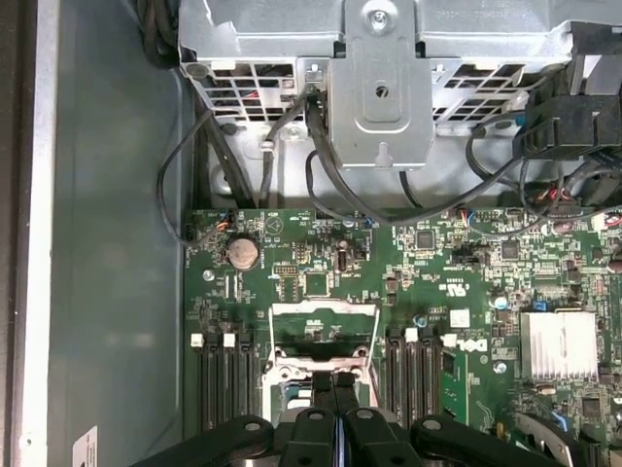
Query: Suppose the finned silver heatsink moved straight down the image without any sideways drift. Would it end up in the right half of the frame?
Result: yes
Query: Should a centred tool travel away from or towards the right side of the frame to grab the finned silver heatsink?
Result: towards
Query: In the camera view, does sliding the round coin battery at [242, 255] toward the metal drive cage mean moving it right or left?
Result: right
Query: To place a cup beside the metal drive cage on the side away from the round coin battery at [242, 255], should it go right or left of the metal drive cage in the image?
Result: right
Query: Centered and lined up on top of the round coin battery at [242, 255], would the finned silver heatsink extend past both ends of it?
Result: yes
